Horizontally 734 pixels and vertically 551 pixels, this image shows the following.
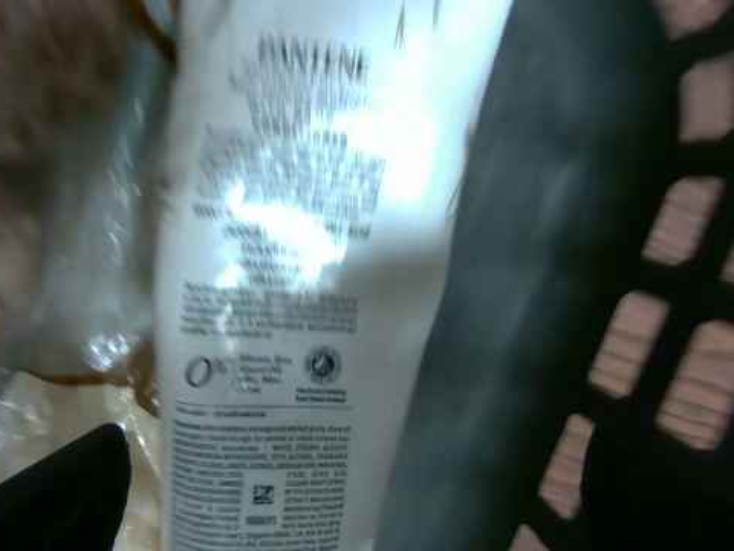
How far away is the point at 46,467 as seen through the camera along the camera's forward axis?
0.071 m

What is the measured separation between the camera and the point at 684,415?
0.695 feet

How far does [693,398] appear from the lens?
21.1 centimetres

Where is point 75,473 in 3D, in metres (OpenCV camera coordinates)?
(-0.045, 0.031, 0.074)

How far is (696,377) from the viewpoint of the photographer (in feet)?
0.684

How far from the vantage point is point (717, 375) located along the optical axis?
21.0cm

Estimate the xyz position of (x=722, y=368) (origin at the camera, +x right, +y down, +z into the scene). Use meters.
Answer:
(0.148, 0.038, 0.210)

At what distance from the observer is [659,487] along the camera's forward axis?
73 mm

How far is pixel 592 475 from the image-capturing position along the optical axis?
90mm

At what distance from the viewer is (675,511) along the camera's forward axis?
0.070 m

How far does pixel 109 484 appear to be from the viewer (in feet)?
0.278
